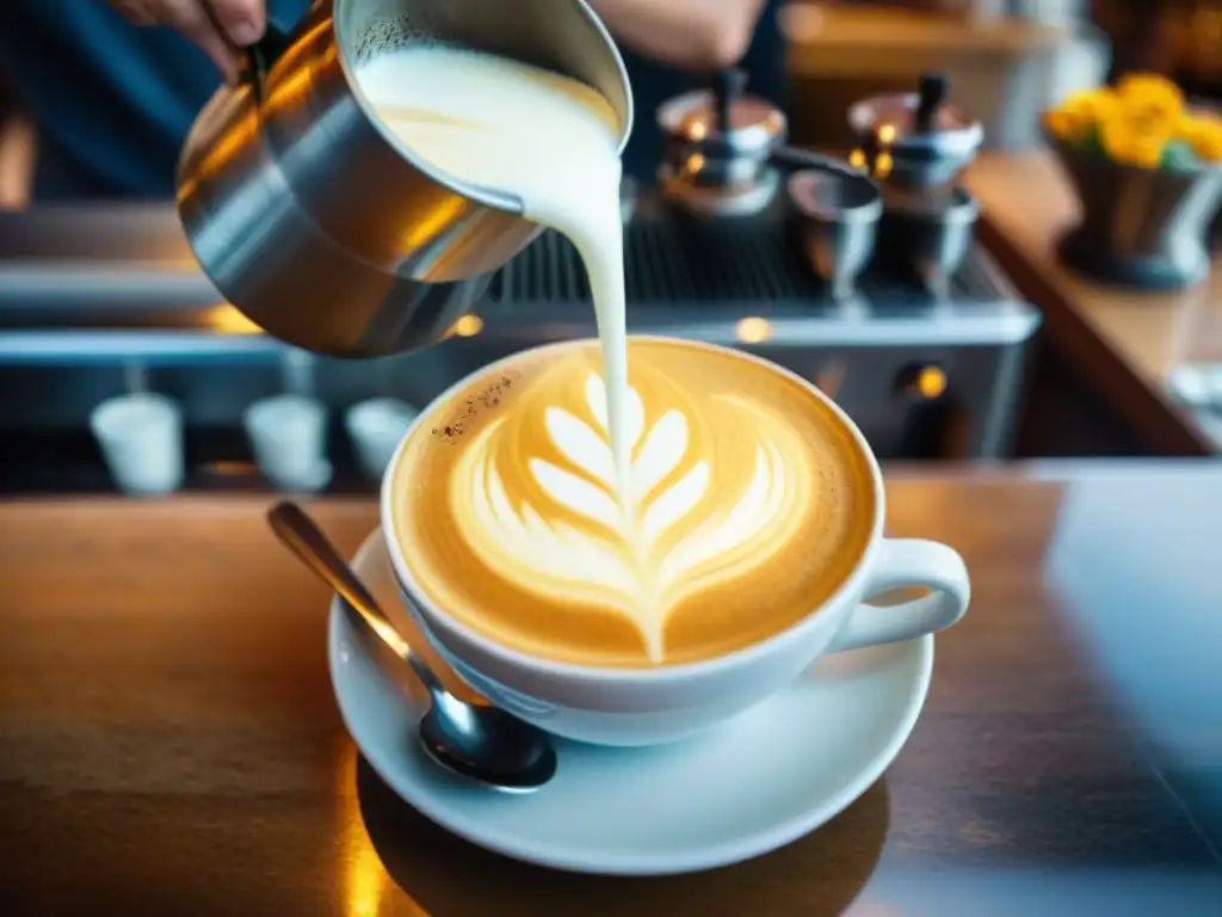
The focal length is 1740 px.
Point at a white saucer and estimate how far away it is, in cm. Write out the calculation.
Position in the image: (650, 786)
Edges: (366, 757), (884, 767)
Size in the image = sqrt((884 - 366)**2 + (767 - 757)**2) = 518 px
Actual size ~ 13.2 cm
Distance from the camera = focal length * actual size / size in the image = 1740 * 13.2 / 518 = 44.3 cm
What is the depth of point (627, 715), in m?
0.422
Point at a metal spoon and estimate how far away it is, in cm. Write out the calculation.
Position in the image: (446, 715)
Edges: (272, 508), (529, 792)
Size in the image = sqrt((529 - 272)**2 + (792 - 508)**2) = 383 px
Actual size ~ 9.8 cm
Distance from the camera = focal length * actual size / size in the image = 1740 * 9.8 / 383 = 44.5 cm
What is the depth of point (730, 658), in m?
0.414
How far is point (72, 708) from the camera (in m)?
0.477
